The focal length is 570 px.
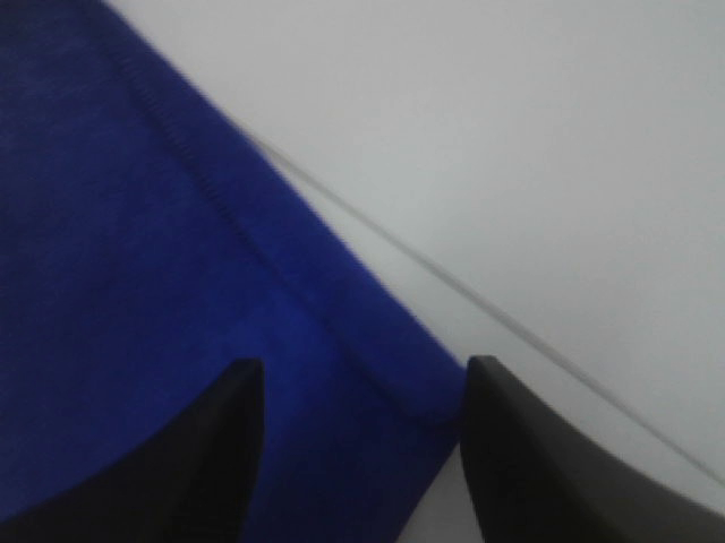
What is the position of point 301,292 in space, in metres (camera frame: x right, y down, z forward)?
(-0.021, 0.014, 0.199)

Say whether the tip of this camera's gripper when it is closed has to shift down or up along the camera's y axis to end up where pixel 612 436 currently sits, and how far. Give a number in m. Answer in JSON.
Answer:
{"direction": "down", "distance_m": 0.036}

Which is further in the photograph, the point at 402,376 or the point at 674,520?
the point at 402,376

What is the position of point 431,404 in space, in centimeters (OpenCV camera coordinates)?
(2.3, 5.1, 18.9)

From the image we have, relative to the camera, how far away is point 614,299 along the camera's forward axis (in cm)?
24.1

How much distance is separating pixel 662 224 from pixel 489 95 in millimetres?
104

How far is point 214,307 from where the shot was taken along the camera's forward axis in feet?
0.617

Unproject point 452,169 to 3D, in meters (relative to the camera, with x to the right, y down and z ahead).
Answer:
(0.040, -0.037, 0.254)

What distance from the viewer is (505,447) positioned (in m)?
0.093

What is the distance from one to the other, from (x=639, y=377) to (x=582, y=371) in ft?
0.083

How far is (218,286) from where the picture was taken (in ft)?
0.631

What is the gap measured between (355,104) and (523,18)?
0.147 meters

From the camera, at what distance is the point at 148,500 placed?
0.068 m

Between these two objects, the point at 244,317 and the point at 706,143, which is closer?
the point at 244,317

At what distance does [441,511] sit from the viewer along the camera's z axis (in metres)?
0.177

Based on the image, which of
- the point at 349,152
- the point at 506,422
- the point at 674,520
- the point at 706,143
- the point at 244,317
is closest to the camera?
the point at 674,520

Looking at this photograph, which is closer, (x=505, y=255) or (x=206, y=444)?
(x=206, y=444)

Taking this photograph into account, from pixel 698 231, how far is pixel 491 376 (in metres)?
0.225

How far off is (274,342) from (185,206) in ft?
0.197

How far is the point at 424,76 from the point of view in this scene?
0.929ft

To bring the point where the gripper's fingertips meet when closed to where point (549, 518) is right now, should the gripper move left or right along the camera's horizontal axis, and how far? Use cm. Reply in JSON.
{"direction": "right", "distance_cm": 2.4}

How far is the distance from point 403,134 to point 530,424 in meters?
0.187

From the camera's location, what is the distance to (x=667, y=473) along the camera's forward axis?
0.206m

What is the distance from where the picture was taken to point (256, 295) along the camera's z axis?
0.195 meters

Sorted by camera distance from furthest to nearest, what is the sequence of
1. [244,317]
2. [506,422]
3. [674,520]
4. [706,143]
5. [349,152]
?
[706,143]
[349,152]
[244,317]
[506,422]
[674,520]

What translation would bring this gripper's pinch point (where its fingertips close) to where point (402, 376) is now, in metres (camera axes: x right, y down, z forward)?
(0.013, 0.011, 0.071)

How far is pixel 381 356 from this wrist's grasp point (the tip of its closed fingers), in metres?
0.073
